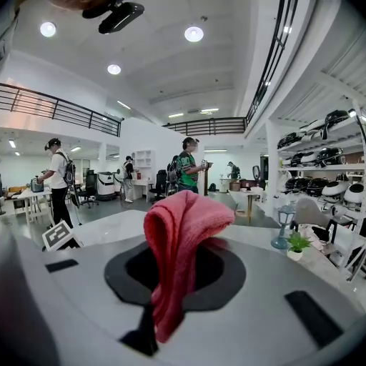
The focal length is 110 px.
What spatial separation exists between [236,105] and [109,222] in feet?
26.383

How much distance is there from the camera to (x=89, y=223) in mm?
501

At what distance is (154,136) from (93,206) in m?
3.301

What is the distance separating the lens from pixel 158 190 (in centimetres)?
369.2

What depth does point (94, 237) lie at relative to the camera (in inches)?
15.51

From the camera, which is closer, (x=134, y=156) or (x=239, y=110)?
(x=134, y=156)

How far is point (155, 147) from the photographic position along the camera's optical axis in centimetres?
392.0

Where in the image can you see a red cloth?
[179, 236]

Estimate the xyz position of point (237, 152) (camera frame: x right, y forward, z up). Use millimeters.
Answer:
(2992, 5393, 1677)

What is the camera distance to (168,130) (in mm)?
3765

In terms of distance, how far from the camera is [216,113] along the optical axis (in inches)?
270.24

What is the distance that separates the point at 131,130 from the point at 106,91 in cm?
276.1

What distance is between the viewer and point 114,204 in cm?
320.3

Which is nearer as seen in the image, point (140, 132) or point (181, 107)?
point (140, 132)

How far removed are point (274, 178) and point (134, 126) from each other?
5.202 m

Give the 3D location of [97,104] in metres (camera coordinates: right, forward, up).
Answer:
(-3.945, 3.438, 3.621)

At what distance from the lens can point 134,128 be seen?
4050mm

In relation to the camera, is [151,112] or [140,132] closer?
[140,132]
